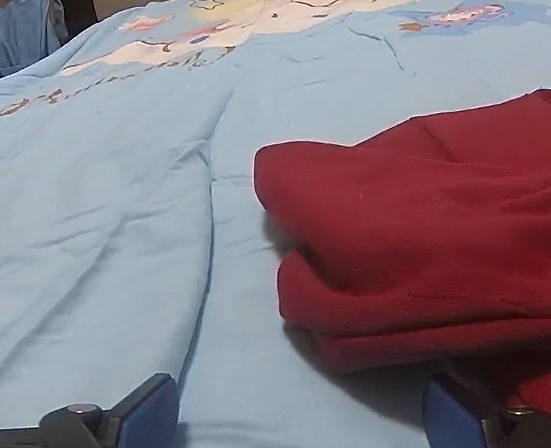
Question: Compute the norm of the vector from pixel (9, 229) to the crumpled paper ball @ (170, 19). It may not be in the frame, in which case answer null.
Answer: null

